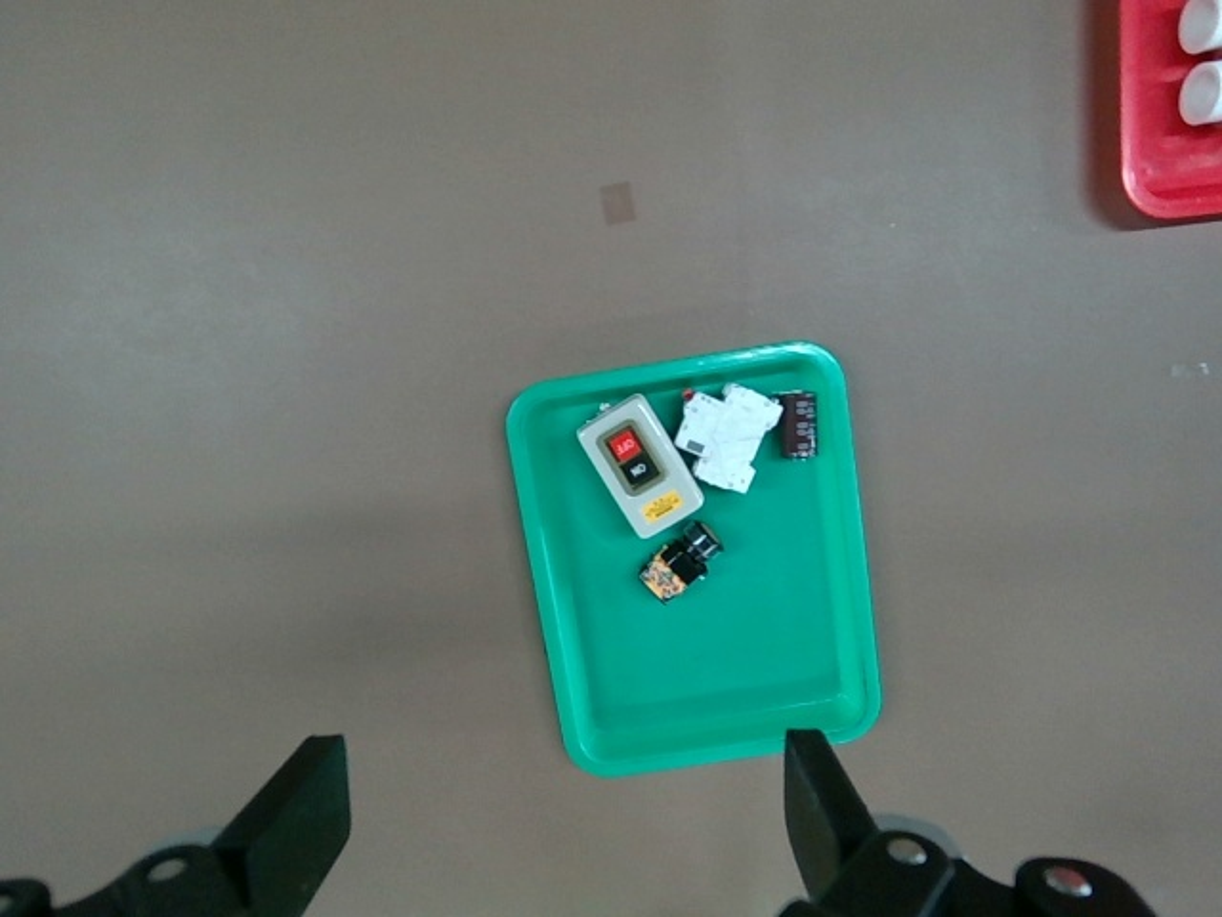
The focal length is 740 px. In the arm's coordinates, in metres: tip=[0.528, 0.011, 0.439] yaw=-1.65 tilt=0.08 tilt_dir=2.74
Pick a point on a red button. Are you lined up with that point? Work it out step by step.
Red button: pixel (625, 447)
Where the gripper would land: (617, 464)
Gap right in the picture ≈ 0.006 m
Gap up in the picture ≈ 0.013 m
Picture right, in the arm's axes = (cos(yaw), sin(yaw)) = (cos(-1.65), sin(-1.65)) = (-0.079, -0.997)
Picture up, in the arm's axes = (-sin(yaw), cos(yaw)) = (0.997, -0.079)
Move = gap right · picture right + gap up · picture up = 0.006 · (-0.079, -0.997) + 0.013 · (0.997, -0.079) = (0.012, -0.007) m
New position = tip + move = (0.528, 0.011) + (0.012, -0.007) = (0.540, 0.004) m
Length of the move = √(0.012² + (-0.007)²) = 0.014 m
Lined up (within 0.02 m)? 0.014 < 0.02, so yes
